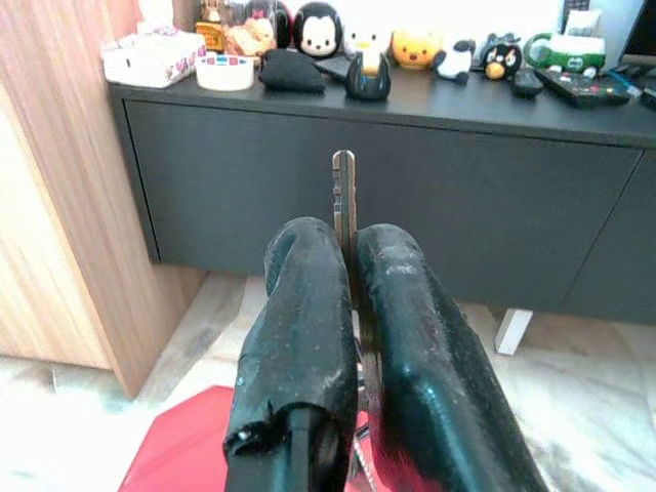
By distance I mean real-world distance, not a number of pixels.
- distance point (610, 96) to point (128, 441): 102.8 centimeters
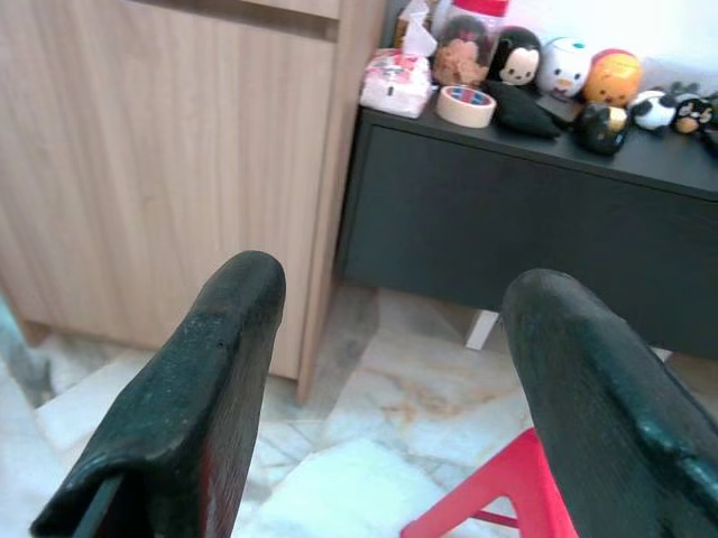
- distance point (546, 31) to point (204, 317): 109.0 centimeters
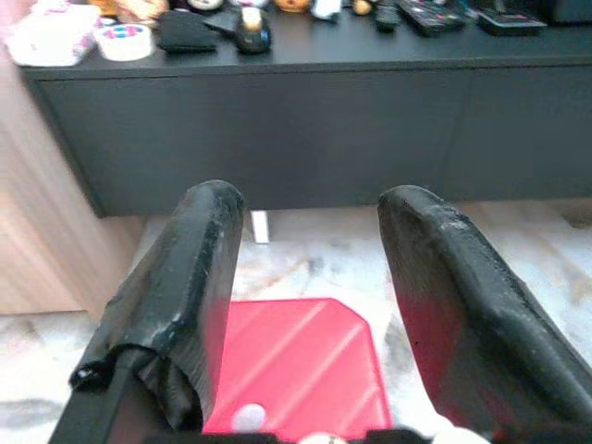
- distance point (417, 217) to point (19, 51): 76.2 centimeters
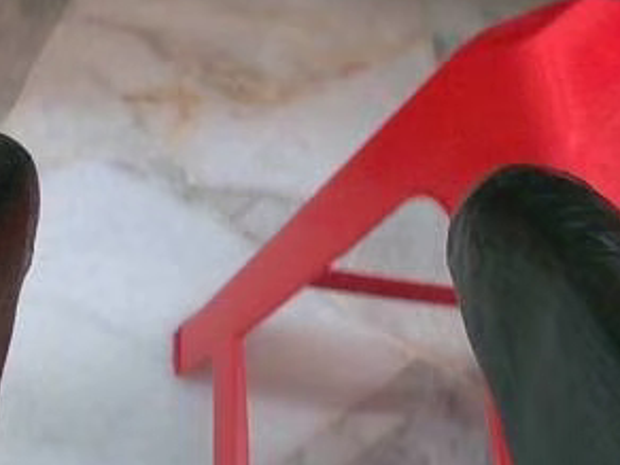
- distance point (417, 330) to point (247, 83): 28.7 centimeters
